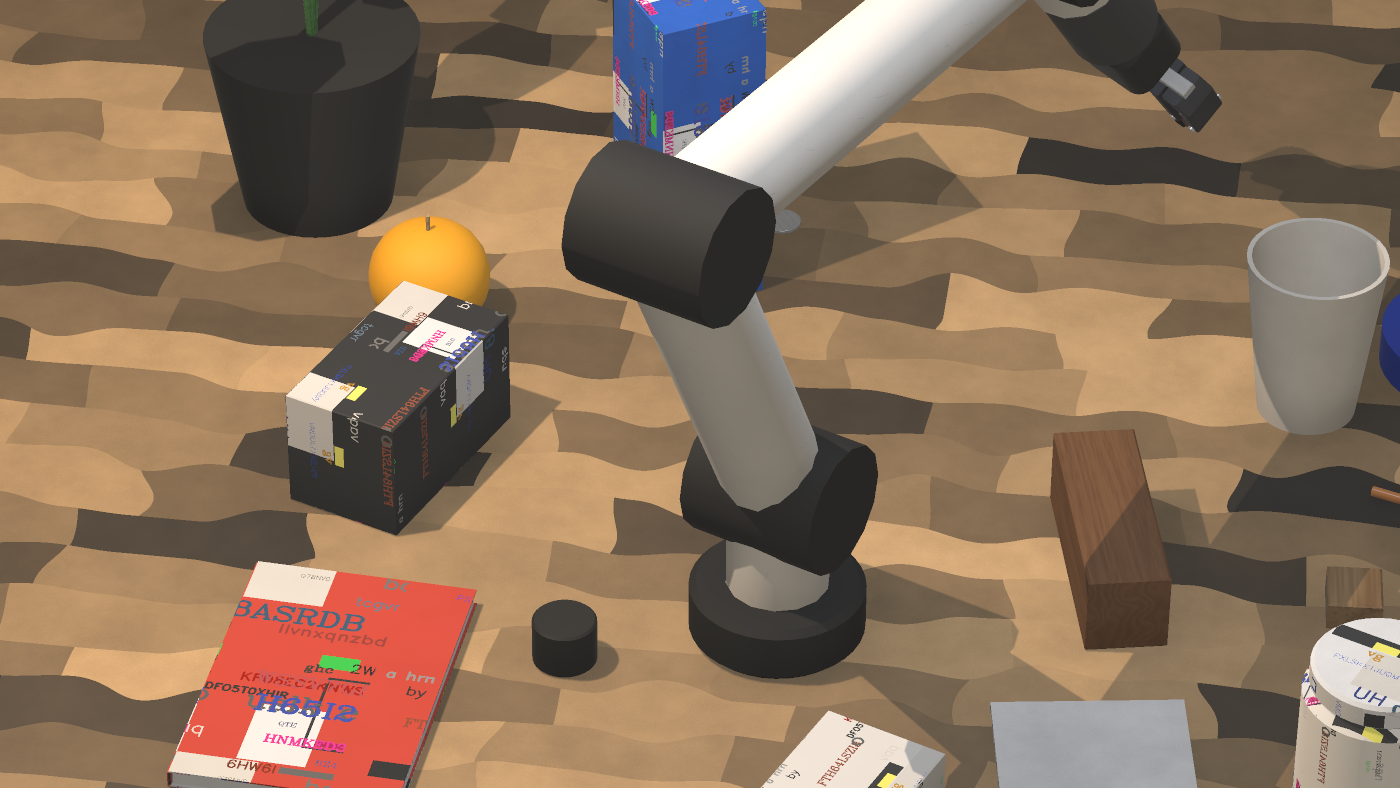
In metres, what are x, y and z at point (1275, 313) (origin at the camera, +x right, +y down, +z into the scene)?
(0.336, -0.047, 3.265)

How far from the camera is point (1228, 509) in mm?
3261

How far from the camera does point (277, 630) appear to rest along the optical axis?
3149 mm

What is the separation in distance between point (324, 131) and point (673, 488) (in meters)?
0.334

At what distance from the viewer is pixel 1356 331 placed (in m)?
3.270

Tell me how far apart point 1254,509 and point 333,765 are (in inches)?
22.79

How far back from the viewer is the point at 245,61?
341.8 cm

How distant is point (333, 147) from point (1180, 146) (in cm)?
54.9

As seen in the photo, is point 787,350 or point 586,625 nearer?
point 586,625

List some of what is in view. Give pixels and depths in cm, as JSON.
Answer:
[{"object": "book", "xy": [323, 682], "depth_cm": 311.3}, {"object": "coin", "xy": [787, 222], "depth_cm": 349.0}]

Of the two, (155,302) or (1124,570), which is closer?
(1124,570)

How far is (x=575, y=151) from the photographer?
3556mm

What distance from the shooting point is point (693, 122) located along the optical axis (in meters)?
3.336

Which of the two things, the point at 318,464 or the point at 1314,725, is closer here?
the point at 1314,725

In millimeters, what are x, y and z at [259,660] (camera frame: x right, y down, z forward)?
(-247, 149, 3128)

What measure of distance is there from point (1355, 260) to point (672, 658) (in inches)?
19.35

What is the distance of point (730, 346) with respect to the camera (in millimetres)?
2936

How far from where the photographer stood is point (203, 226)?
348.7 cm
